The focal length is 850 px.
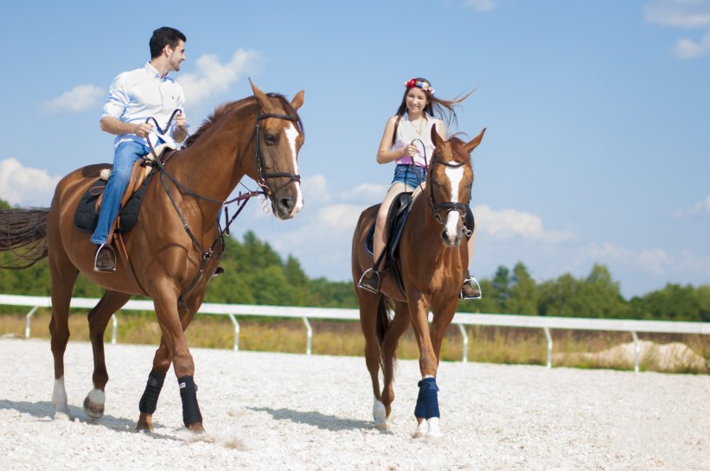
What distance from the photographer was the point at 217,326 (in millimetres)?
25814

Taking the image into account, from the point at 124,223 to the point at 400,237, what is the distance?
2.93 meters

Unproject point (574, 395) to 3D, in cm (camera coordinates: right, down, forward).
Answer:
(358, 261, 1400)

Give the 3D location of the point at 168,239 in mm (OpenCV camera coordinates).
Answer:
(-1617, 37, 7387)

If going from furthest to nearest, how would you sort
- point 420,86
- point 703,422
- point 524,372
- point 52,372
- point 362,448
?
point 524,372 > point 52,372 > point 703,422 > point 420,86 > point 362,448

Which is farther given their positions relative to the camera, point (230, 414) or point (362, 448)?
point (230, 414)

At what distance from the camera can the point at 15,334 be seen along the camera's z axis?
24206 millimetres

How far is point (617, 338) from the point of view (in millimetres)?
22625

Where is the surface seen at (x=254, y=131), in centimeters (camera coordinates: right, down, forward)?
(-86, -89, 730)

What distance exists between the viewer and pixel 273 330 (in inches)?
941

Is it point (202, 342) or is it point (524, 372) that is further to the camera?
point (202, 342)

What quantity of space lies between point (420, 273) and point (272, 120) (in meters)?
2.40

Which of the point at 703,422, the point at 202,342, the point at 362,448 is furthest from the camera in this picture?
the point at 202,342

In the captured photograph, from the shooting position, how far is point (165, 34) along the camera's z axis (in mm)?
8432

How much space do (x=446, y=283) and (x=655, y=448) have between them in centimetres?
279

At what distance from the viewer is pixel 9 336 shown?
2394cm

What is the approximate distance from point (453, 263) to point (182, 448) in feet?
11.0

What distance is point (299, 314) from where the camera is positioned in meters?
22.3

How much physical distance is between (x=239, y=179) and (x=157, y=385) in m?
2.04

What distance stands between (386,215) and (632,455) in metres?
3.46

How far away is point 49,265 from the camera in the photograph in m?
9.46

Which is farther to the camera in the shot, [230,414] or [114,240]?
[230,414]

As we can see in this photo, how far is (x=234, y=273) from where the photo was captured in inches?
2586
